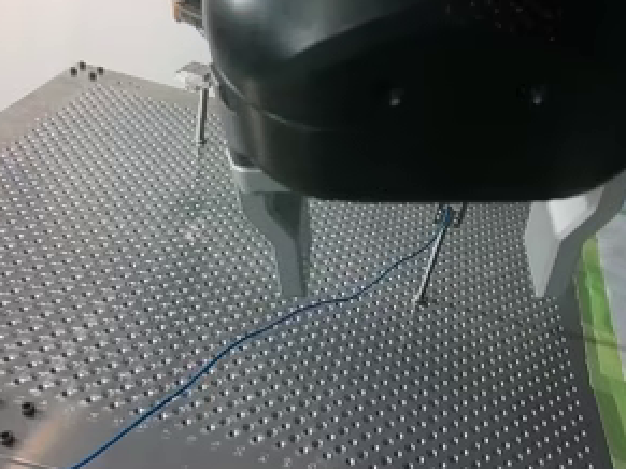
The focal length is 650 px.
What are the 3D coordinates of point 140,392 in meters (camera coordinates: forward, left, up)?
(0.566, 0.145, -0.134)

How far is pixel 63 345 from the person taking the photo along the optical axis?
1.956 ft

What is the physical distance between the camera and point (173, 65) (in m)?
1.56

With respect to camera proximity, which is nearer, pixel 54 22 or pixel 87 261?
pixel 87 261

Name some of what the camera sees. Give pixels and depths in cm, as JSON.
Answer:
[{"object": "slim post", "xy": [433, 259], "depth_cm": 70.8}]

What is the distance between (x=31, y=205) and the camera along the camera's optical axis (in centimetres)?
76.2

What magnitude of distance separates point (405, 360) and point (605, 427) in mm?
209

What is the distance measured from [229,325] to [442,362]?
0.721 feet

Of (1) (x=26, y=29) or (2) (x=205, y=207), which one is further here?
(1) (x=26, y=29)

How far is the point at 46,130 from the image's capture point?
2.972 ft

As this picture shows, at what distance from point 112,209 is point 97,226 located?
38 mm

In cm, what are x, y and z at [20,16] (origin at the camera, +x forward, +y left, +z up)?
(156.9, 65.8, 49.3)

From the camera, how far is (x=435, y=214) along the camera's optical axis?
917mm

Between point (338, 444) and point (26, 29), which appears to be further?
point (26, 29)

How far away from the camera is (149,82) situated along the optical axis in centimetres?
109.9

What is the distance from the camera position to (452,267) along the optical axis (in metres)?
0.81

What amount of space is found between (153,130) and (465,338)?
54.3 centimetres

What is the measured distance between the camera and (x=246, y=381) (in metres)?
0.60
